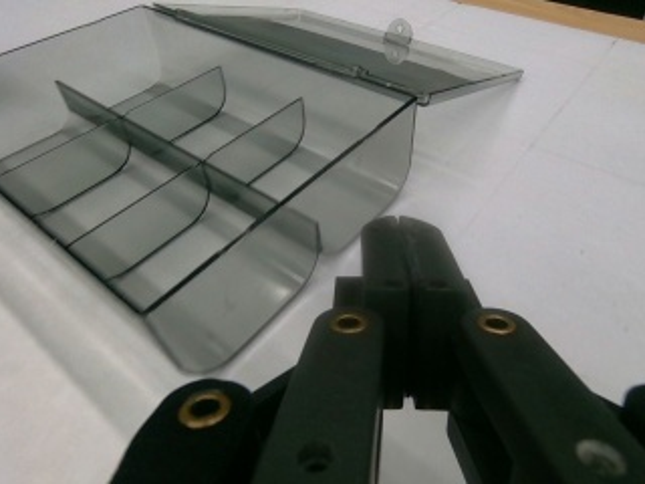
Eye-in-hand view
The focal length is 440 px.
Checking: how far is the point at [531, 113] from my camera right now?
22.8 centimetres
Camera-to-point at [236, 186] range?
16.9 centimetres
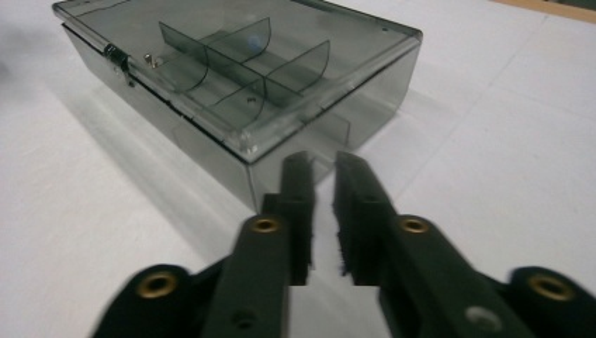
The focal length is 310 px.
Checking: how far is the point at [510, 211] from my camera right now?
14.2 centimetres
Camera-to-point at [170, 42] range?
23.6 centimetres
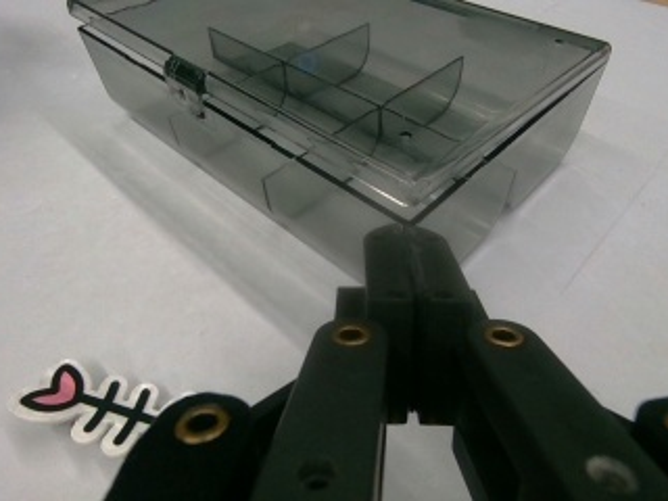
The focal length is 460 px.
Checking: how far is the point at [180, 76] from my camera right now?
15.1 centimetres
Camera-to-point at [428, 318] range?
7.1 centimetres
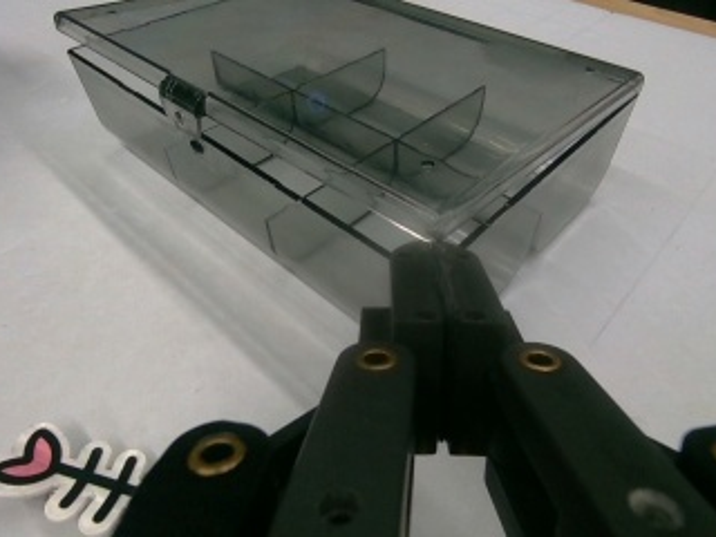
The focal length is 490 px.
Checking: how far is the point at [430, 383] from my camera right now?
7.6 centimetres
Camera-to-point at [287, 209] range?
12.7 centimetres
